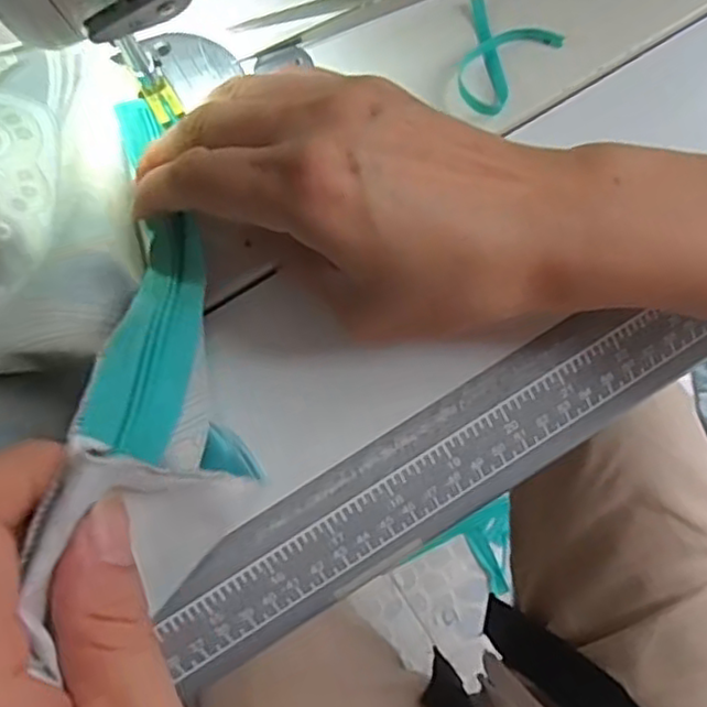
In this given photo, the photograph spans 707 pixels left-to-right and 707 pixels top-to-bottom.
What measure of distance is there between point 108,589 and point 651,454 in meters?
0.340

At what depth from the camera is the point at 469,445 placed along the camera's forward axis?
0.264 m

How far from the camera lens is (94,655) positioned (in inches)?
6.75

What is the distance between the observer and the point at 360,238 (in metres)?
0.206

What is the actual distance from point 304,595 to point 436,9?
240 mm

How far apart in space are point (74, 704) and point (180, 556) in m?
0.059

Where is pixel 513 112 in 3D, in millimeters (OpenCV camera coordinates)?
(65, -97, 280)

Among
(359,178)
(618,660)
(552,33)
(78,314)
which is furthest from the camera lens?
(618,660)

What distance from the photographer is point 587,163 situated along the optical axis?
0.223 meters

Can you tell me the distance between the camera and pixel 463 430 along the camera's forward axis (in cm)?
26.2

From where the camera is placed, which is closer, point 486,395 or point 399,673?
point 486,395

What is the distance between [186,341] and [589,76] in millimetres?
196

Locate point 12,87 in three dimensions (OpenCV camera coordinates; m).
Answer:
(-0.138, -0.109, 0.297)

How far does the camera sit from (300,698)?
0.412 meters

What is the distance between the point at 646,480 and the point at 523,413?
7.81 inches

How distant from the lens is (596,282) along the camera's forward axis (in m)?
0.214

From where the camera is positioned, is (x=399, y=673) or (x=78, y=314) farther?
(x=399, y=673)

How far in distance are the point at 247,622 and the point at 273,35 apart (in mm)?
233

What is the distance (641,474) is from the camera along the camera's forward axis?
42.2cm

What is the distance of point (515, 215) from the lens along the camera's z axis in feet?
0.694

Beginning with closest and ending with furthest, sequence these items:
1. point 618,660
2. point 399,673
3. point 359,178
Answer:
point 359,178, point 618,660, point 399,673

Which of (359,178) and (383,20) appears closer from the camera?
(359,178)

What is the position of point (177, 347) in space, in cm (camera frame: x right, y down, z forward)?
(-5.1, -0.2, 21.5)
